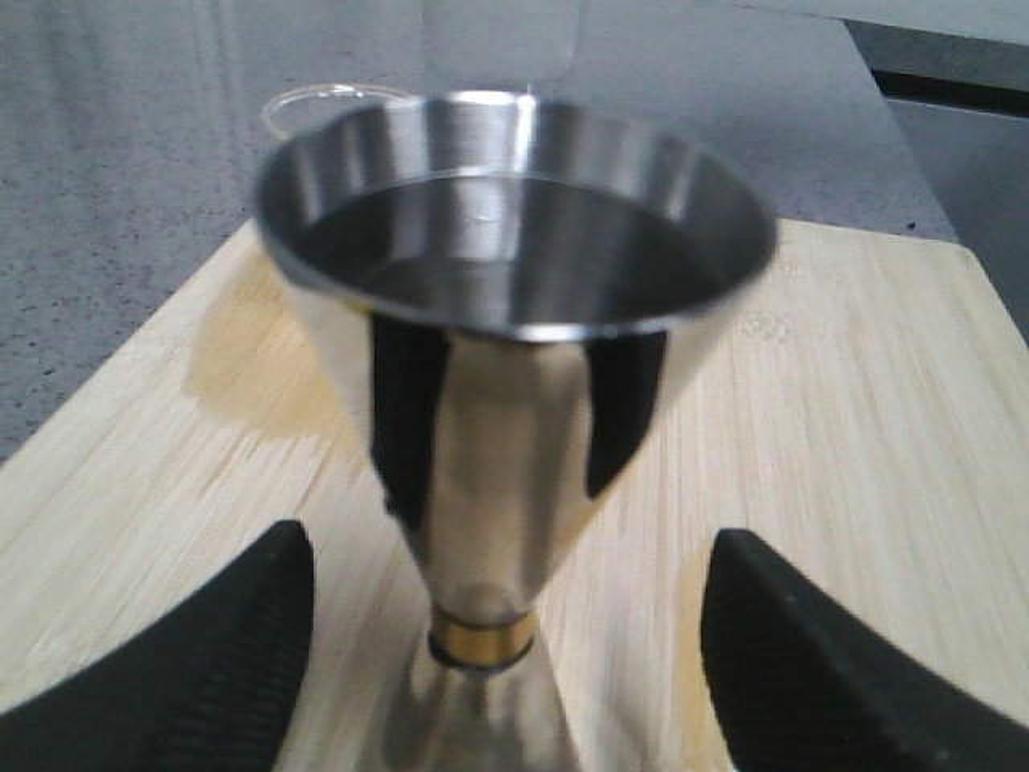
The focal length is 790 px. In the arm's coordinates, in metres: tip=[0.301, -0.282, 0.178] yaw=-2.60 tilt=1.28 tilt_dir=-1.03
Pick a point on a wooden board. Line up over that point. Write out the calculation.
Wooden board: pixel (852, 427)
Going straight down, the gripper lands at: (512, 579)
Error right in the picture ≈ 0.100 m
Error up in the picture ≈ 0.097 m
Picture right, in the arm's axes = (cos(yaw), sin(yaw)) = (cos(-2.60), sin(-2.60)) = (-0.857, -0.516)
Picture up, in the arm's axes = (-sin(yaw), cos(yaw)) = (0.516, -0.857)
Move = error right · picture right + error up · picture up = 0.100 · (-0.857, -0.516) + 0.097 · (0.516, -0.857) = (-0.036, -0.135) m
Target = tip + move = (0.301, -0.282) + (-0.036, -0.135) = (0.265, -0.417) m
Distance to move = √((-0.036)² + (-0.135)²) = 0.140 m
Lined up to begin with (within 0.02 m)? 0.140 ≥ 0.02, so no
